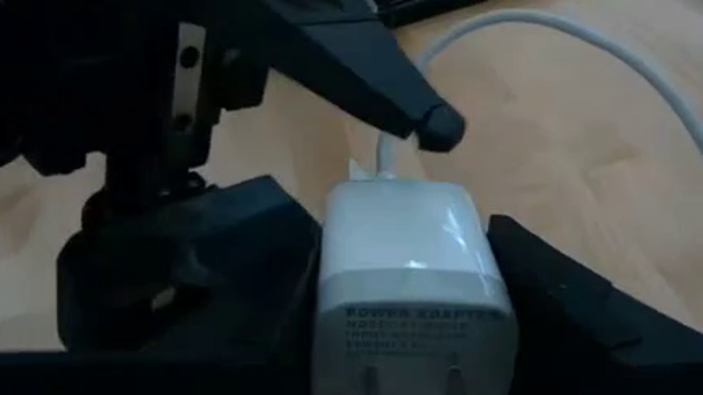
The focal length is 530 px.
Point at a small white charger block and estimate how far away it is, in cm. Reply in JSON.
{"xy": [415, 317], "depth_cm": 7.4}
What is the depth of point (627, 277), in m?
0.26
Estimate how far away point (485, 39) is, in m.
0.46
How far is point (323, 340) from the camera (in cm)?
7.6
